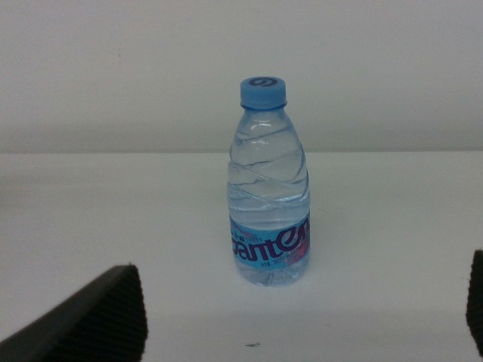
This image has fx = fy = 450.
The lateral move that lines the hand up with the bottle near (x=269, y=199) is 2.1 cm to the left.
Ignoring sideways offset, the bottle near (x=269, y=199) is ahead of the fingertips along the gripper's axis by 19.4 cm.
